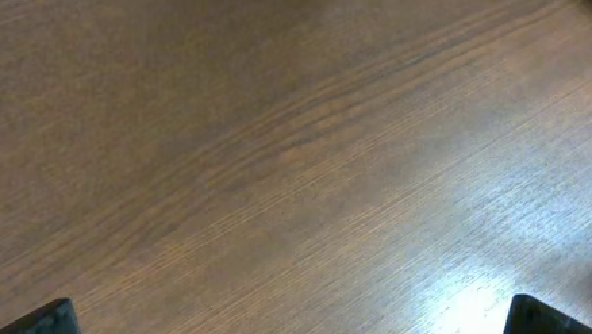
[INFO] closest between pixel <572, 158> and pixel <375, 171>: Pixel <375, 171>
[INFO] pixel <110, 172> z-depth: 11.2 inches
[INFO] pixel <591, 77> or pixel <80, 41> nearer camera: Pixel <80, 41>
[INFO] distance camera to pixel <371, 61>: 13.5 inches
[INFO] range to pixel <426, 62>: 14.0 inches
